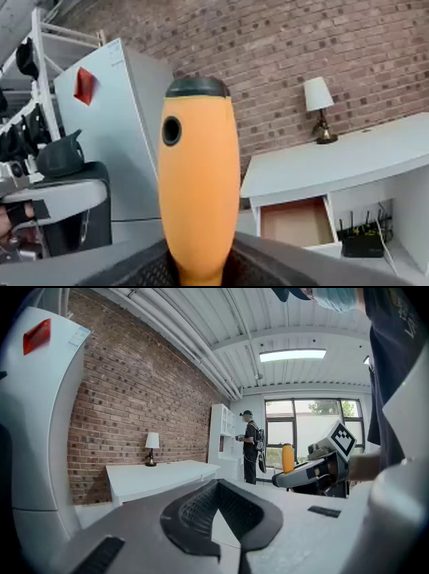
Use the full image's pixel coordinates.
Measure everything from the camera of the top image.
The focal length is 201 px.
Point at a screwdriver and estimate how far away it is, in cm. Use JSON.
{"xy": [200, 191], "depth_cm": 6.9}
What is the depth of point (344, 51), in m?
1.081
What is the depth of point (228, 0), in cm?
126.3
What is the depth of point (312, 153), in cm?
103.4
